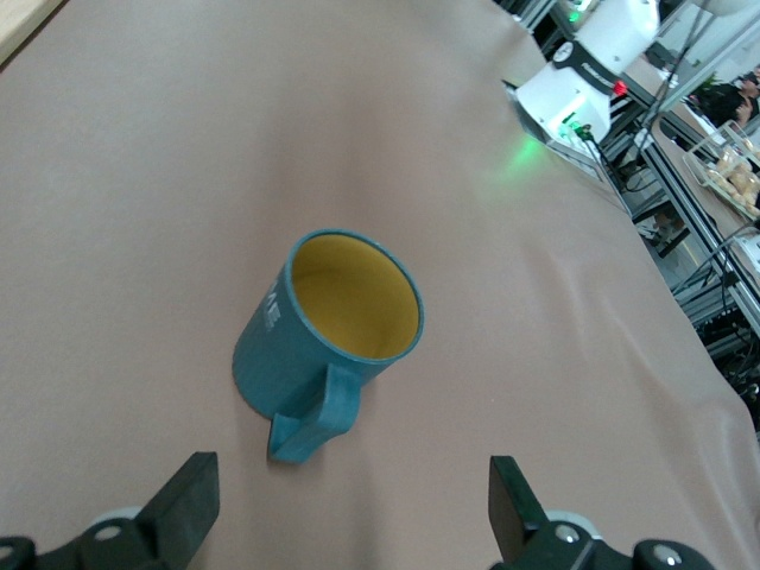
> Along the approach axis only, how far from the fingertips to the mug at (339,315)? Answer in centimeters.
approximately 13.0 centimeters
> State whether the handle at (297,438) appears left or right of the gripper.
left
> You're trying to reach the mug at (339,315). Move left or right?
left
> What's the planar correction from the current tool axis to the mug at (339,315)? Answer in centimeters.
1.8 centimeters left, 3.5 centimeters up
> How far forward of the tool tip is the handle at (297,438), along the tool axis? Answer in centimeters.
approximately 6.4 centimeters
